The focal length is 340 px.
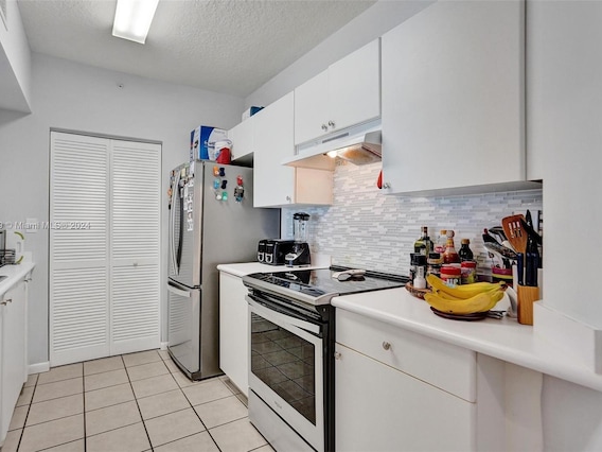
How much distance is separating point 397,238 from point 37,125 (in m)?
2.99

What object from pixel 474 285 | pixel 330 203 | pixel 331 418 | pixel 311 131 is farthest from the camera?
pixel 330 203

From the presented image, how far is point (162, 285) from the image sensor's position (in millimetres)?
3288

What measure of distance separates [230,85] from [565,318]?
10.9 feet

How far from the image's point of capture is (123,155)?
3.12 metres

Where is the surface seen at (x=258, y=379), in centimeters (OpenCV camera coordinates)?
(-25, 90, 198)

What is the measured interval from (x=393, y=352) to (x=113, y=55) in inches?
121

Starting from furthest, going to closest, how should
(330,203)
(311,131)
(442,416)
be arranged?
1. (330,203)
2. (311,131)
3. (442,416)

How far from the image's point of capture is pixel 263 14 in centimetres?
225

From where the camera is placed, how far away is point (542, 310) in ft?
3.27

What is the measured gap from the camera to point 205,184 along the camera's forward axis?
104 inches

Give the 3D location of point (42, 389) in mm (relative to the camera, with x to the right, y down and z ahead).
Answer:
(-1904, 1207, 2430)

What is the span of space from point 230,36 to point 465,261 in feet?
7.40

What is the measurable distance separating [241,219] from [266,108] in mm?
915

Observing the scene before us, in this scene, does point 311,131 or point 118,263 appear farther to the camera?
point 118,263

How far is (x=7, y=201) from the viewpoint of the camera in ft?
8.64

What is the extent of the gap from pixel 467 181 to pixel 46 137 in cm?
319

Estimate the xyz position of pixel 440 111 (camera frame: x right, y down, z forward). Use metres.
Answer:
(0.56, -0.46, 1.36)

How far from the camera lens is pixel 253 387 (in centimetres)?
201

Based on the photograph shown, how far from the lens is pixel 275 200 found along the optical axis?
2516mm

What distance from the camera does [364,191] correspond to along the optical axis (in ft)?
7.42

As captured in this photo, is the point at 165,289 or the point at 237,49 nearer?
the point at 237,49

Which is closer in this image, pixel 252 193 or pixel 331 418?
pixel 331 418
